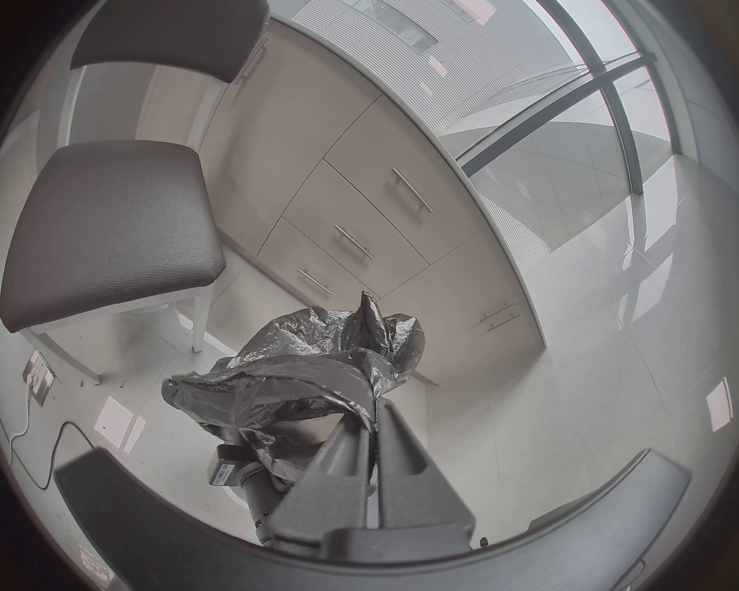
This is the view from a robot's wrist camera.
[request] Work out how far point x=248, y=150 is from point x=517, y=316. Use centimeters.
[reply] 112
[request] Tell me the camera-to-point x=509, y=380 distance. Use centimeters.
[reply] 86
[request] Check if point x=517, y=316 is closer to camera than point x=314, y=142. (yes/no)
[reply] no
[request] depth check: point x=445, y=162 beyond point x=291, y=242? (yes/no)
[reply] no
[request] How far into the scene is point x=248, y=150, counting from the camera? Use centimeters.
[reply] 44
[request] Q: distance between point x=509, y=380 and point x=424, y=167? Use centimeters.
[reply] 105
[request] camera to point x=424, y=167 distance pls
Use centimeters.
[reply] 44
